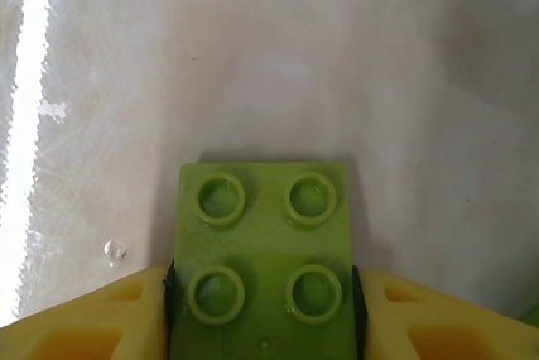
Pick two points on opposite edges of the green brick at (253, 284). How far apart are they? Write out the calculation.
Real span ≈ 3.0 cm
Opposite edges: (177, 284), (351, 284)
Span in the image = 351 − 177 = 174 px
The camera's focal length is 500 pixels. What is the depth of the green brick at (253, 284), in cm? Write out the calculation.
Depth = focal length × real span / span in the image = 500 × 3.0 / 174 = 8.6 cm
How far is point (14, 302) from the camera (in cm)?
10.5
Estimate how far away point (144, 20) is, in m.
0.10
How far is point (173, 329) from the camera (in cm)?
7.4
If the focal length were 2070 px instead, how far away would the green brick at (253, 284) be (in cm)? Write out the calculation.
Depth = focal length × real span / span in the image = 2070 × 3.0 / 174 = 35.7 cm
